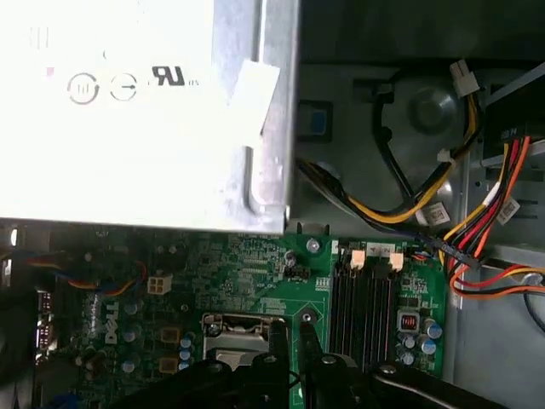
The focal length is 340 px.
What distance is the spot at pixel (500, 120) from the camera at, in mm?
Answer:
approximately 182 millimetres
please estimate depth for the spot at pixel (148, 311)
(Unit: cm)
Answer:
approximately 20.8 centimetres
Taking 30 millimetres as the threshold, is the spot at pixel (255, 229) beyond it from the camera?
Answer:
yep
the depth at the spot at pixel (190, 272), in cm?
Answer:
approximately 20.7 centimetres
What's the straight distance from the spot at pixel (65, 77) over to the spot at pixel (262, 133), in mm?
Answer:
approximately 40 millimetres
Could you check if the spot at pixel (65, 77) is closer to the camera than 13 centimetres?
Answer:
yep
